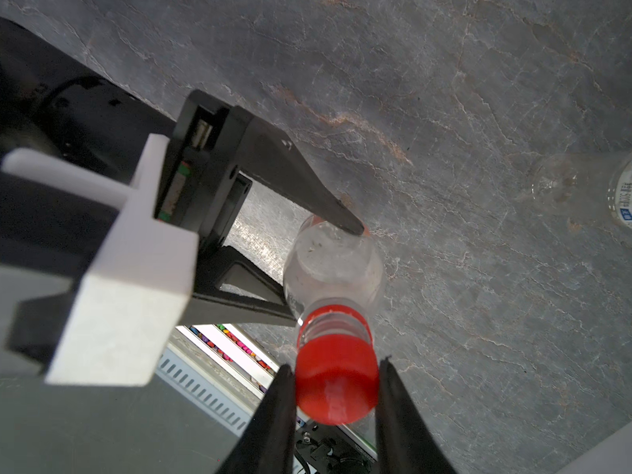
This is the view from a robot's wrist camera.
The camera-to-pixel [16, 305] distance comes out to 6 cm.
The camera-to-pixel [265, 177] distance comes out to 13 cm.
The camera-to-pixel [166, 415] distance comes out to 41 cm.
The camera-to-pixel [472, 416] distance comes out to 39 cm.
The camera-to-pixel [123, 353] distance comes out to 7 cm.
